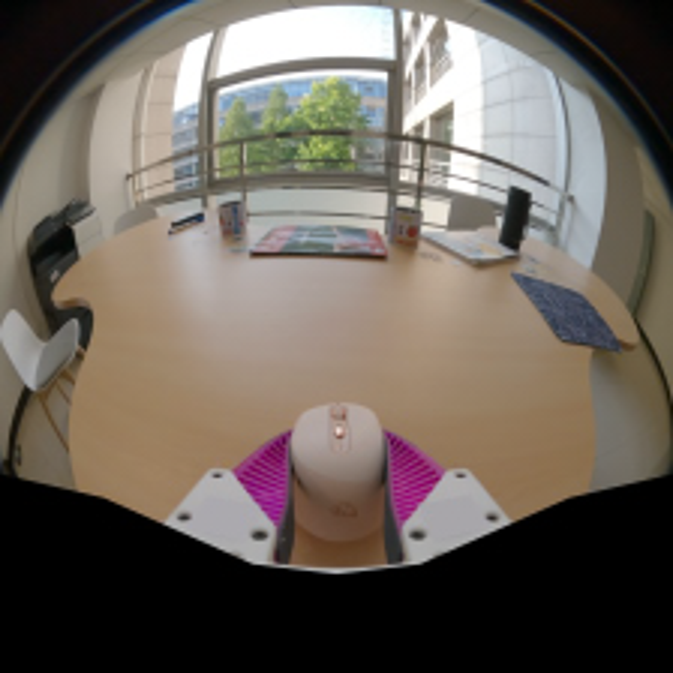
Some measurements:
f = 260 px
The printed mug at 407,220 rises eight centimetres from the table.
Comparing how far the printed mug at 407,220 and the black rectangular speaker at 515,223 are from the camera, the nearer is the printed mug.
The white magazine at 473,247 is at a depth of fifty-eight centimetres.
